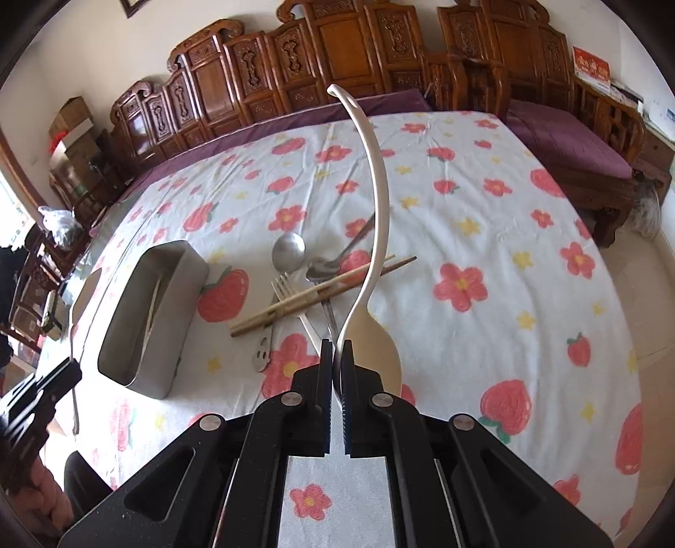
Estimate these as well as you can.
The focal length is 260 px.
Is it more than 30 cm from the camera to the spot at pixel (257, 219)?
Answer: yes
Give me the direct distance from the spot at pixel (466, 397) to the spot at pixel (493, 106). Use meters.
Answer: 0.753
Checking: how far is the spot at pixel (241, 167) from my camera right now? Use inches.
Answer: 20.0
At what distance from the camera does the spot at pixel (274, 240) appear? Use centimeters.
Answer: 33.4
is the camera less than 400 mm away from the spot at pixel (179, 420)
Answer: yes
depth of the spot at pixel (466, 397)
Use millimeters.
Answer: 176
